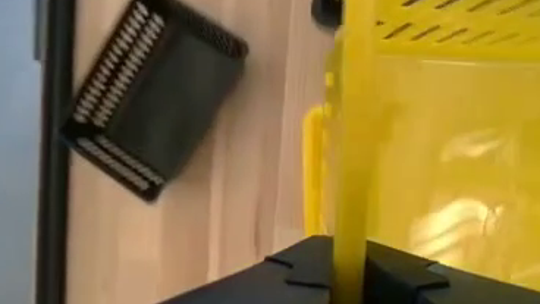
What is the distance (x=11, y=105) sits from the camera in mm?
1451

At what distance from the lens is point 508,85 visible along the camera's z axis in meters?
0.161

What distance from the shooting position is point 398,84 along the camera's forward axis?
156 mm

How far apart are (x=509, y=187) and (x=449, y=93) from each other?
0.133ft

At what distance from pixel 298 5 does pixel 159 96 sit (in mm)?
156

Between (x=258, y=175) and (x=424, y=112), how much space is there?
0.289 metres

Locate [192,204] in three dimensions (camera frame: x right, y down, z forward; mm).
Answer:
(-72, 51, 452)

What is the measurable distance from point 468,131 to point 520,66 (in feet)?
0.092

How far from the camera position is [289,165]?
434 millimetres

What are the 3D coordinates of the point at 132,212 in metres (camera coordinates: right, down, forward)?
(-0.132, 0.059, 0.464)

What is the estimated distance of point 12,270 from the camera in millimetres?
1421

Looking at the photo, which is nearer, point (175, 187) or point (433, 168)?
point (433, 168)

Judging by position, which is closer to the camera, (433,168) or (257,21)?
(433,168)

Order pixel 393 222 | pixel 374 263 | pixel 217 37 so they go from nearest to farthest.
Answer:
1. pixel 374 263
2. pixel 393 222
3. pixel 217 37

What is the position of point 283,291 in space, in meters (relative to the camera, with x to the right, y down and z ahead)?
(0.002, 0.019, 0.063)

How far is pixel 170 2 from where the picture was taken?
1.396 ft

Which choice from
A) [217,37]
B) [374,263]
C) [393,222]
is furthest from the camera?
[217,37]

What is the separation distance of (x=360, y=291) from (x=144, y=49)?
1.352 ft

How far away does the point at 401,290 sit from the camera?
0.215 ft

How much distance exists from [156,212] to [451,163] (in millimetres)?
346

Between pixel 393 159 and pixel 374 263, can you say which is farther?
pixel 393 159

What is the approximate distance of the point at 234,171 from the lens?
0.445 m

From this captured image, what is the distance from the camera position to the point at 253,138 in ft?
1.452
